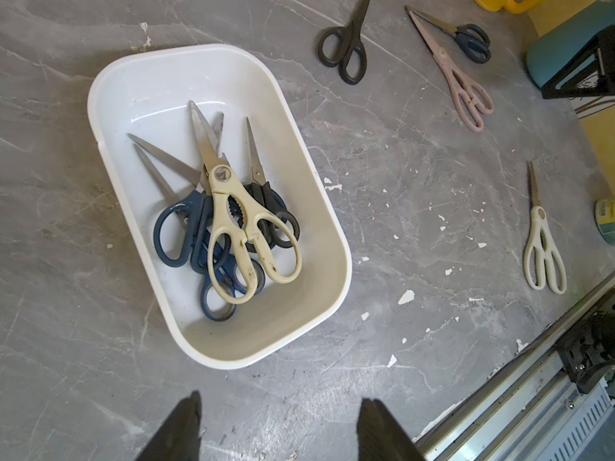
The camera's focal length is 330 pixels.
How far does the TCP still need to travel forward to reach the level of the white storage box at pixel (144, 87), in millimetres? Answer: approx. 251 mm
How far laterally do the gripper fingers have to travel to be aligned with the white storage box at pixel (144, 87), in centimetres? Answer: 11.6 cm to the left
